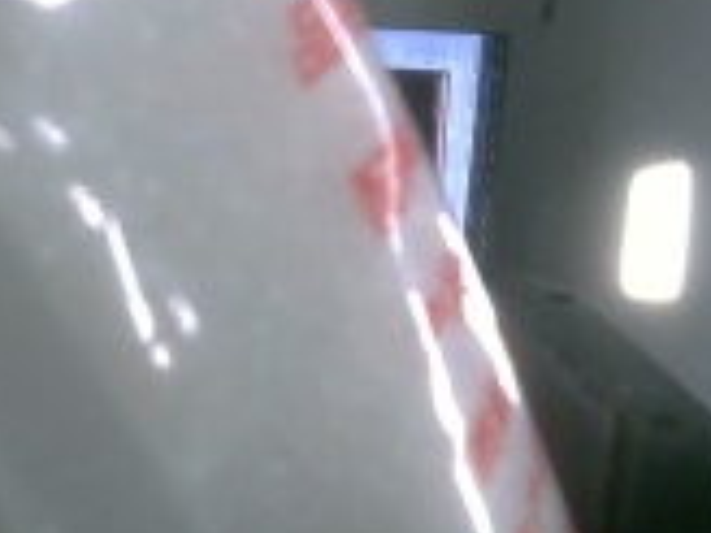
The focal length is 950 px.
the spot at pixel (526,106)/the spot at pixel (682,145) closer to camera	The spot at pixel (682,145).
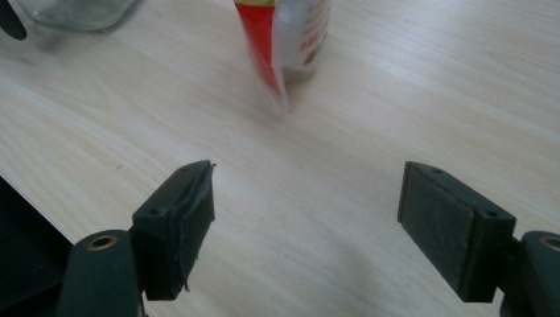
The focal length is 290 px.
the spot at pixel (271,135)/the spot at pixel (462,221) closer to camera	The spot at pixel (462,221).
